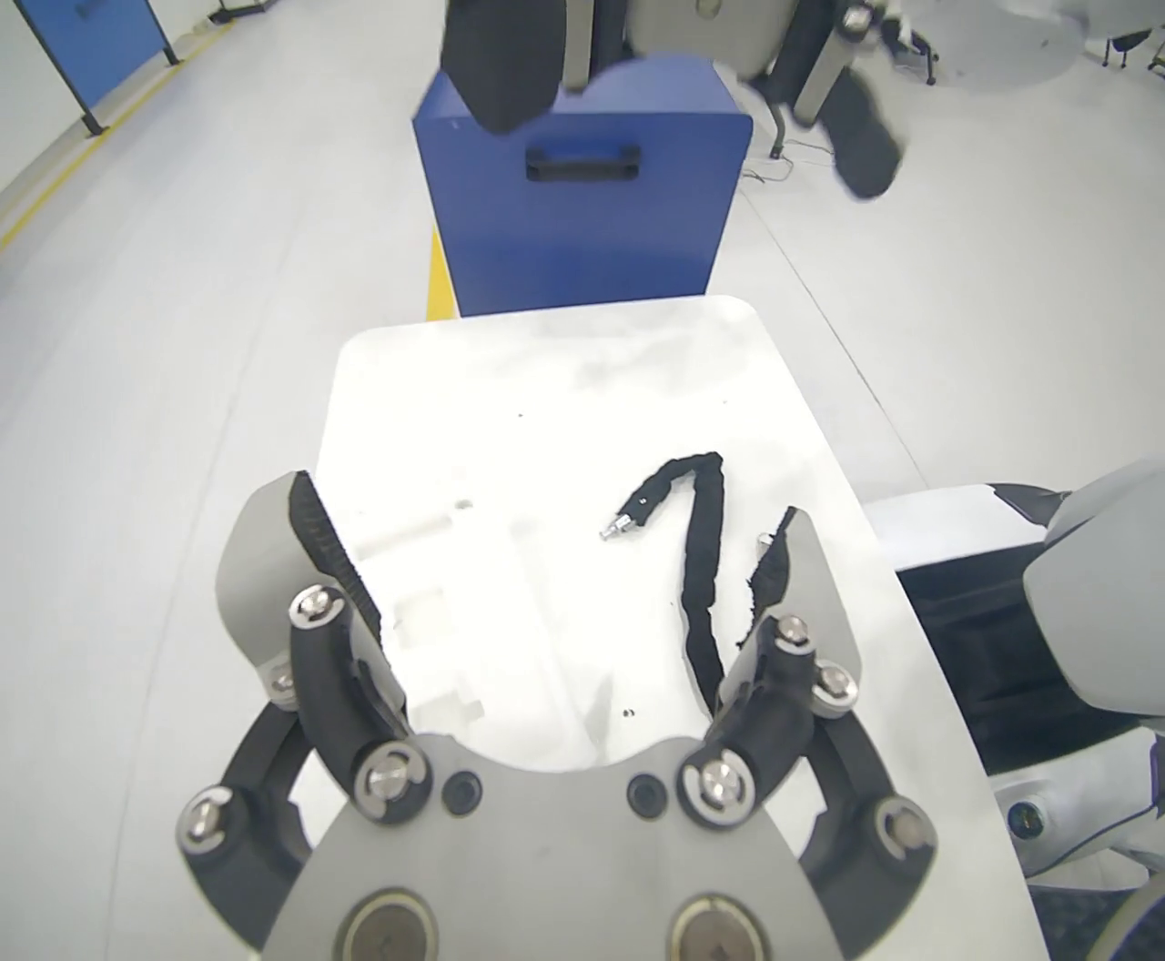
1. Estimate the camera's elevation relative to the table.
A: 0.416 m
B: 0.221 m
A
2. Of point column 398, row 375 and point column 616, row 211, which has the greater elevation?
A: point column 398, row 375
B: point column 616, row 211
B
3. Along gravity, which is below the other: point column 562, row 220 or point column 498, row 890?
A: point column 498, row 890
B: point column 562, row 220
B
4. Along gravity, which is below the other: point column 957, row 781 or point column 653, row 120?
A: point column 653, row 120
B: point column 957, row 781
B
